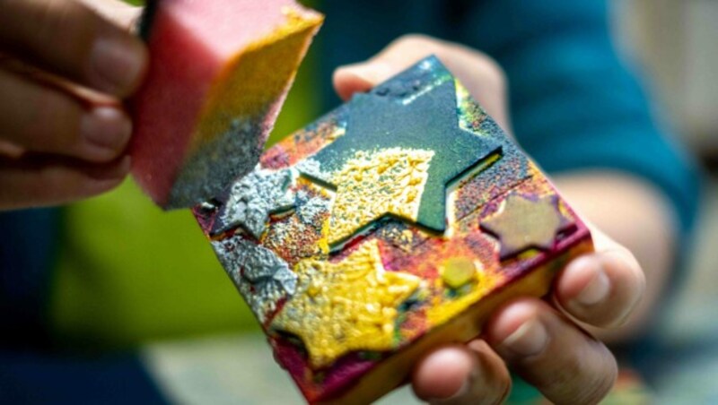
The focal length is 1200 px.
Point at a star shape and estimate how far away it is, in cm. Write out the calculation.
Location: (407, 133)
Endpoints: (300, 165), (499, 147)
Apparent size = √((499 − 300)² + (165 − 147)²) = 200 px
True size ≈ 4.8 cm
Distance = focal length × true size ÷ apparent size = 1200 × 4.8 ÷ 200 = 28.8 cm
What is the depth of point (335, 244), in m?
0.27
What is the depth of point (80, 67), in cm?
24.6
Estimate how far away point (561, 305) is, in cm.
26.6
